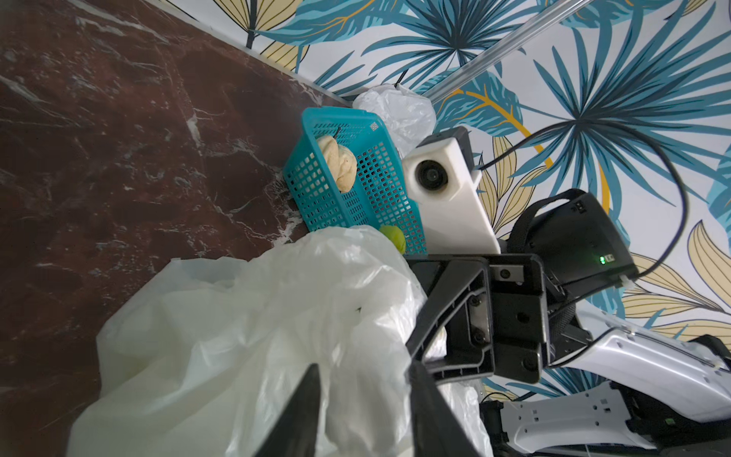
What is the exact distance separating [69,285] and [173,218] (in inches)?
3.59

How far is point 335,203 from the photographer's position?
35.1cm

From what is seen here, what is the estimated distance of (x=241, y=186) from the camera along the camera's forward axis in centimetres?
34.4

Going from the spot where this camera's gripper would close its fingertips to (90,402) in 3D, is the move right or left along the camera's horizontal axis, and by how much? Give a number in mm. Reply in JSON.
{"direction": "left", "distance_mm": 203}

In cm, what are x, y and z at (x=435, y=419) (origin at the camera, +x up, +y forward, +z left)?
(-4.7, 6.7, -1.9)

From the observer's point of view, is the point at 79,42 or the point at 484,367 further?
the point at 79,42

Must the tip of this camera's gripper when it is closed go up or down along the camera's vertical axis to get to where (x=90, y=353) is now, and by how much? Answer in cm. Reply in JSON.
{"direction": "down", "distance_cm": 4.0}

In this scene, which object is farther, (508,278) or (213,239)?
(213,239)

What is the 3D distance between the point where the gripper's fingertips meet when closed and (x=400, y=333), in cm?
2.6

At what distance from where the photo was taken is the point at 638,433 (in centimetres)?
33.1

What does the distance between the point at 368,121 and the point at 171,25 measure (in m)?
0.310

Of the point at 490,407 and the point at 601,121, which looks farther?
the point at 601,121

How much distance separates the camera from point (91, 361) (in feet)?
0.639

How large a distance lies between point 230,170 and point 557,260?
0.368 meters

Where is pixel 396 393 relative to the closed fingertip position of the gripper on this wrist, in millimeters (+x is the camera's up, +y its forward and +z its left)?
(-11, 6, -12)

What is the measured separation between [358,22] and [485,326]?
1.830 feet

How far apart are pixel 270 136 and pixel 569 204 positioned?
0.397m

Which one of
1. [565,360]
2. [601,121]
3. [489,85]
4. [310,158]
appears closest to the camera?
[565,360]

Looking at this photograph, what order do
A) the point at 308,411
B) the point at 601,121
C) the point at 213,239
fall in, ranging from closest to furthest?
the point at 308,411
the point at 213,239
the point at 601,121

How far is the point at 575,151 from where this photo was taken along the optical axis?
2.125 ft

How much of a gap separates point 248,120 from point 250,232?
16.8 cm

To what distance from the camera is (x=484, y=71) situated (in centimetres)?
74.9

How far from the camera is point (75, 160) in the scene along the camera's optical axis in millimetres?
221

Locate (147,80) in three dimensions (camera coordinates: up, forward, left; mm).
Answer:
(156, 289, 246)

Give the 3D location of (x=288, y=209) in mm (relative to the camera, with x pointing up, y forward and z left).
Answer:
(26, 397, 119)

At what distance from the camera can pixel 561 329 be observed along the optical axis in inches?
9.15

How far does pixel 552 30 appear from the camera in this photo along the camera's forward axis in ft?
2.164
